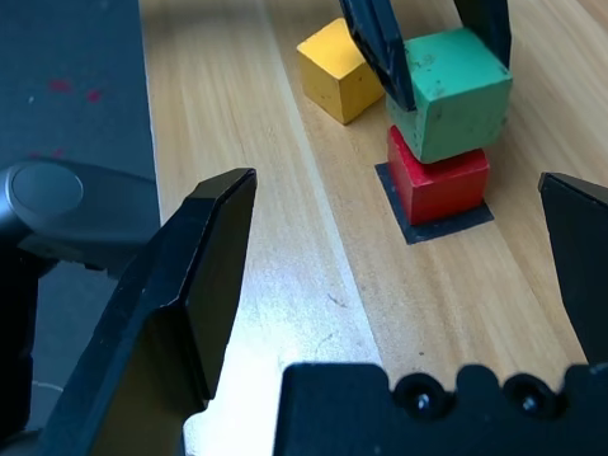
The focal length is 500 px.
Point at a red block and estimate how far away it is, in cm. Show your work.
Location: (437, 183)
Edges: (391, 175), (488, 175)
Apparent size = 488 - 391 = 97 px
Physical size ~ 5.0 cm
Depth = focal length * physical size / apparent size = 500 * 5.0 / 97 = 25.8 cm
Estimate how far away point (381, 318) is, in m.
0.23
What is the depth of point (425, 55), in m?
0.22
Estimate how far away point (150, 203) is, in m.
0.49
